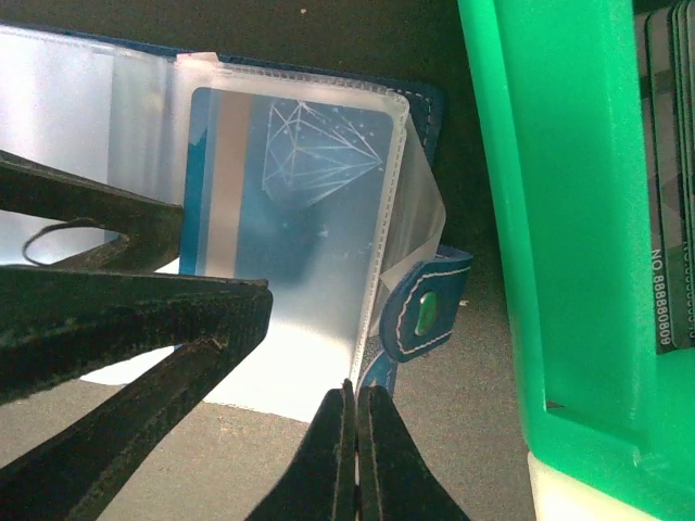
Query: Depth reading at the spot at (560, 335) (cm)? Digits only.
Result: 8.8
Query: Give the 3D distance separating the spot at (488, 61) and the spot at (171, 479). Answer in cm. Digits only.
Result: 16.0
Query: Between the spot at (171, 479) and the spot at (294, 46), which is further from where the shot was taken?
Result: spot at (171, 479)
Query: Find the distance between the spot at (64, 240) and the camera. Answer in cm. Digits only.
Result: 11.9
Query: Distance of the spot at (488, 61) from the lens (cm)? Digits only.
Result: 8.1
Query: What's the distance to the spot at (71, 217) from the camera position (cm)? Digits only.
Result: 9.7
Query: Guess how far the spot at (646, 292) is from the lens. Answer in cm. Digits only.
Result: 7.6
